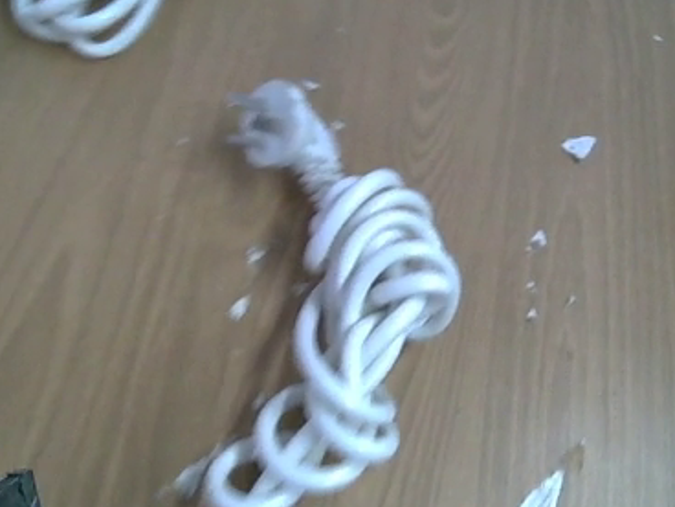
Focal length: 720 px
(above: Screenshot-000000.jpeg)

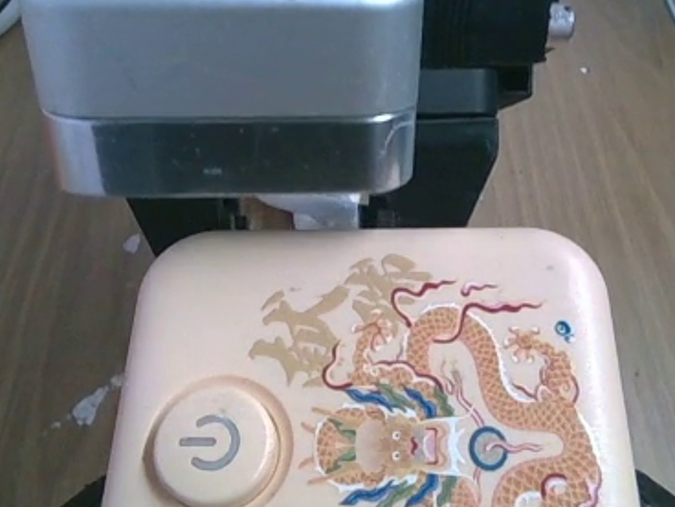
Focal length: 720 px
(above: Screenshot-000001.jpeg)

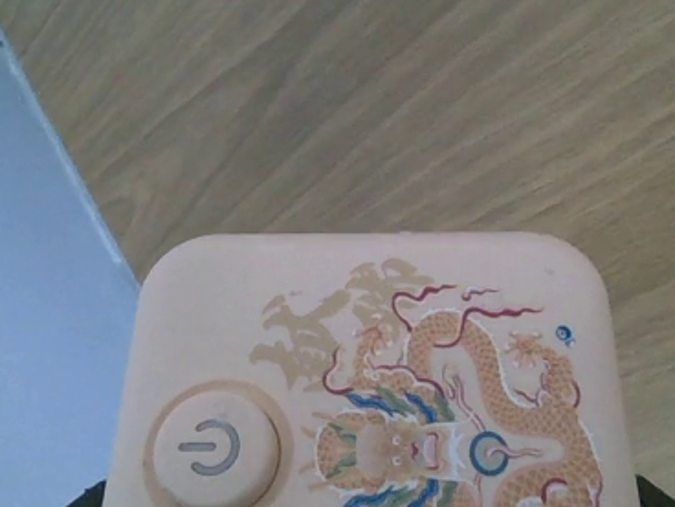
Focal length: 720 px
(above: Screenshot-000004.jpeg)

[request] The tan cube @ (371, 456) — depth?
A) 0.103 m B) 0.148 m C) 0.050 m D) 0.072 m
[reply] D)
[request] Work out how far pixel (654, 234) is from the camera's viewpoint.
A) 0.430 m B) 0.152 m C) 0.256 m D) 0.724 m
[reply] B)
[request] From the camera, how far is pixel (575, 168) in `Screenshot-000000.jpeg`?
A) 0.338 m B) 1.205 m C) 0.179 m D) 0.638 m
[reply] A)
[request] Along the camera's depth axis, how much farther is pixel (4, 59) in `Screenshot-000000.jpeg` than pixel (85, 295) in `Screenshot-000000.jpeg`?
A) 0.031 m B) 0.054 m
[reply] B)
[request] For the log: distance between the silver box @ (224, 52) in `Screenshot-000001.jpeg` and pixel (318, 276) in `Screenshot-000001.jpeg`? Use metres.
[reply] 0.027 m
